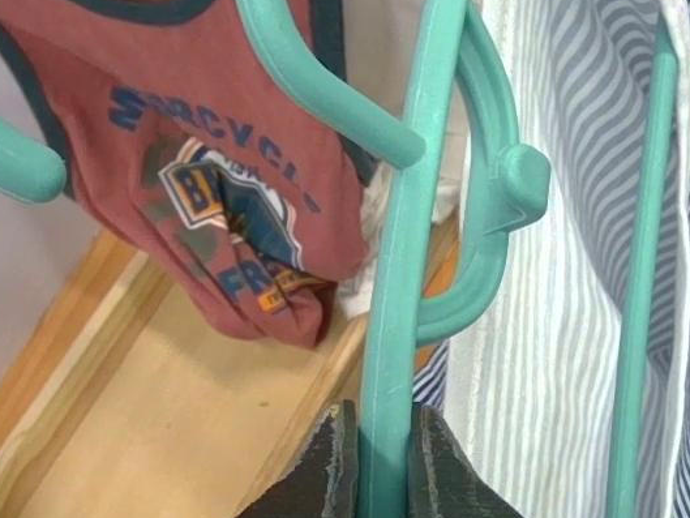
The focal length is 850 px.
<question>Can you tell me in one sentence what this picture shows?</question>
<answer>A close-up view of teal plastic hanger-like bars, one of them between dark gripper fingers, with a reddish printed sleeveless top on the left, striped fabric on the right and a light wooden surface below.</answer>
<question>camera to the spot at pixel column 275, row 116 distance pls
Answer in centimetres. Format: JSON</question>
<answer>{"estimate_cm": 51.9}</answer>
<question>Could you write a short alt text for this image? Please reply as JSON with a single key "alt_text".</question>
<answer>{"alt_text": "Dark gripper fingers at a teal plastic bar, with a reddish sleeveless top and striped fabric around it"}</answer>
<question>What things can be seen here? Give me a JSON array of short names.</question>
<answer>["teal plastic bars", "reddish sleeveless top with printed lettering", "striped fabric", "light wooden surface", "dark gripper fingers"]</answer>
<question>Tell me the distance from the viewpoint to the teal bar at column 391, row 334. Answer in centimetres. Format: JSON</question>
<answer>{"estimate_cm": 13.1}</answer>
